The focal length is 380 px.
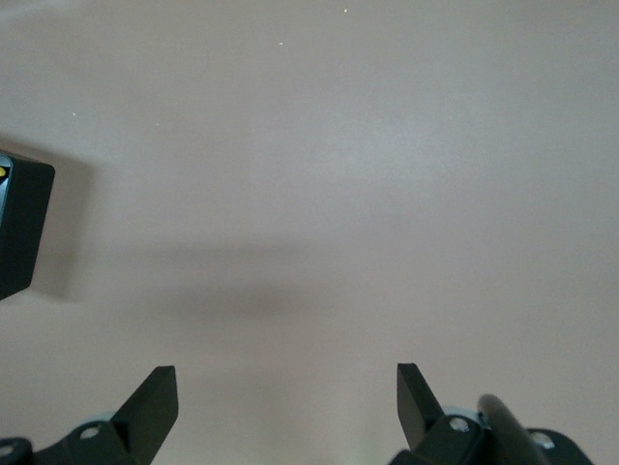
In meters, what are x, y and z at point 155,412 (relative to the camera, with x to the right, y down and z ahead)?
(-0.055, 0.062, 0.130)

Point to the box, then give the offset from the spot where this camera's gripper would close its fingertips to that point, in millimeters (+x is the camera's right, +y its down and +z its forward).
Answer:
[19, 228], offset (-453, -69, 425)

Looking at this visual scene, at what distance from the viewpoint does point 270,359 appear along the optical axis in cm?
66.9

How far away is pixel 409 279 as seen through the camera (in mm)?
644

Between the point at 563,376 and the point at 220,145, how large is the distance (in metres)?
0.72

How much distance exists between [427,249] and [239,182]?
1.115 feet

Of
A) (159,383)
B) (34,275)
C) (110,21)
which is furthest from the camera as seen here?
(34,275)

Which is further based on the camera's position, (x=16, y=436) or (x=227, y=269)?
(x=16, y=436)

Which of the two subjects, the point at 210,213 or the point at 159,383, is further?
the point at 210,213

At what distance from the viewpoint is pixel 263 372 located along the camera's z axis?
672 mm

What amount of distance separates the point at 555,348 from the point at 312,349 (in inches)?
16.80

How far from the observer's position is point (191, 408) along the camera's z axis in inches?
26.95

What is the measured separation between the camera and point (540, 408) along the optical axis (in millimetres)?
665

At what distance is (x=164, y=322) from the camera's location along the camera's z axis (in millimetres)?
666

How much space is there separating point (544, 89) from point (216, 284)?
2.083 ft

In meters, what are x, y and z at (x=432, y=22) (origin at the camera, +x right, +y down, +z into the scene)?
(0.194, -0.338, 0.595)

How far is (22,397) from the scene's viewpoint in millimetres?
691

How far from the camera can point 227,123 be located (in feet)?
2.04
